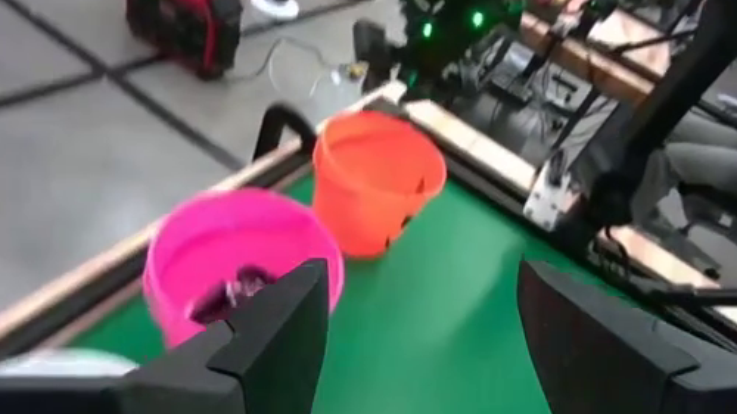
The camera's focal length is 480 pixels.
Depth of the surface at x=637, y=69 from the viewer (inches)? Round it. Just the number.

60

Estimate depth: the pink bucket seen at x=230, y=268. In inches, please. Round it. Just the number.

18

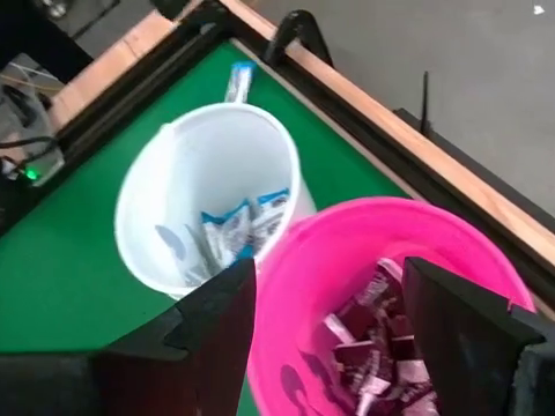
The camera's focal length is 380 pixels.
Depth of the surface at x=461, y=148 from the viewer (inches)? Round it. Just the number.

48

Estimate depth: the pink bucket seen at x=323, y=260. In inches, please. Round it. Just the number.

10

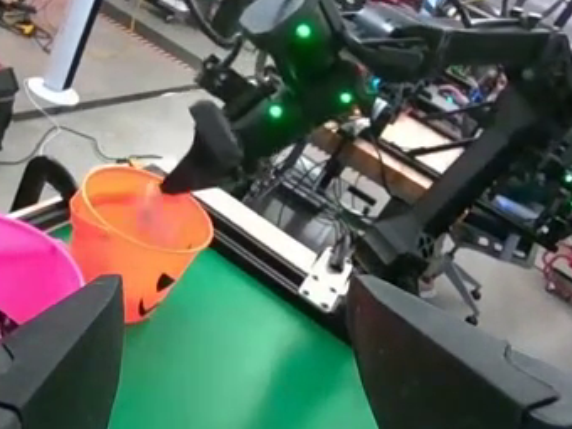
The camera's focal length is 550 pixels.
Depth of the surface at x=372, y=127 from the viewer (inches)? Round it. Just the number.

70

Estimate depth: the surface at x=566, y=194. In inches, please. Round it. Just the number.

69

